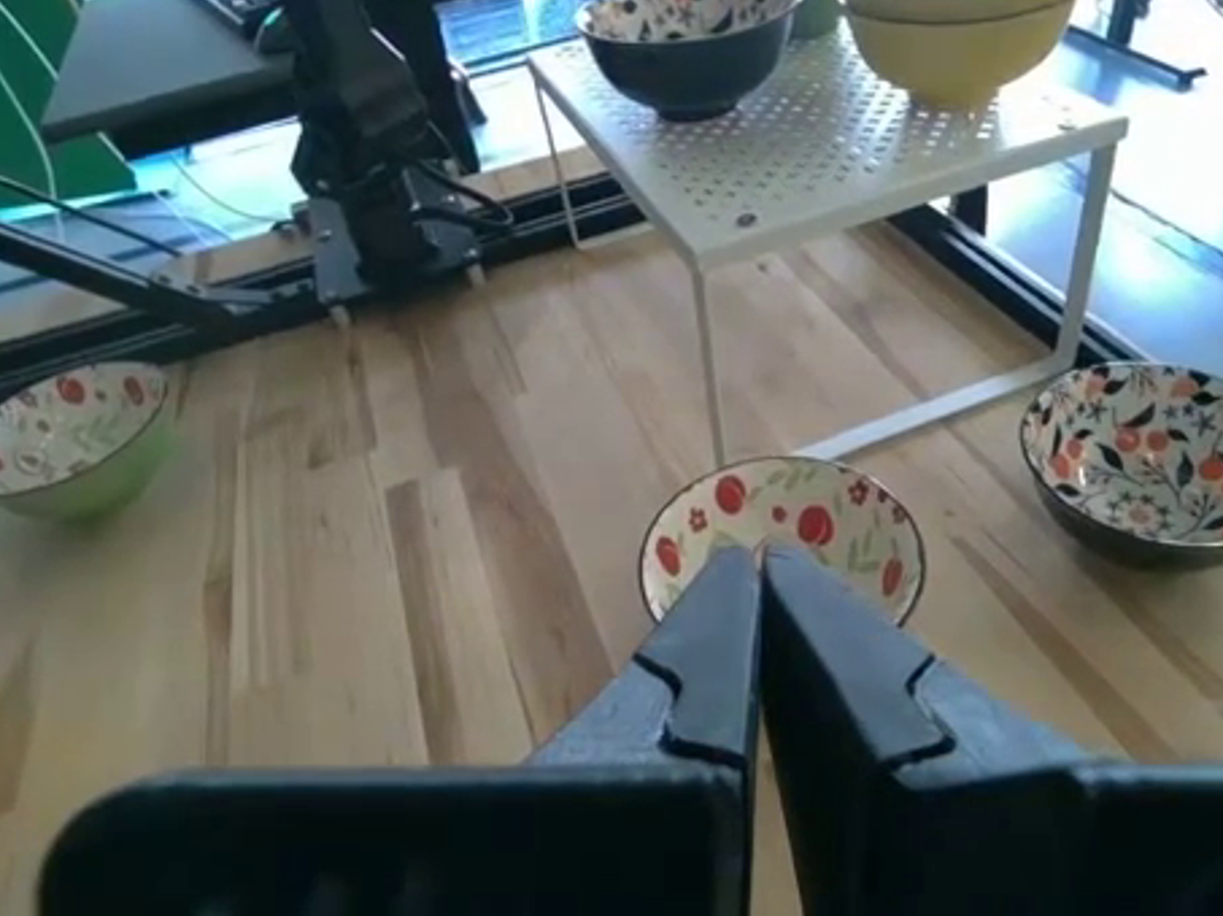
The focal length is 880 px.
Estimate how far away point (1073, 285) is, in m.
0.497
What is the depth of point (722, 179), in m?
0.429
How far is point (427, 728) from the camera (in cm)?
39.5
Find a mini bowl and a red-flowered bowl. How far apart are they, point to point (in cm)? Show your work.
Mini bowl: pixel (66, 482), depth ≈ 48.0 cm
Red-flowered bowl: pixel (805, 501), depth ≈ 41.9 cm
Offset in the image plane ≈ 40.0 cm
Depth offset = 48.0 - 41.9 = 6.1 cm
Total distance = √(offset in the image plane² + depth offset²) = √(40.0² + 6.1²) = 40.5 cm
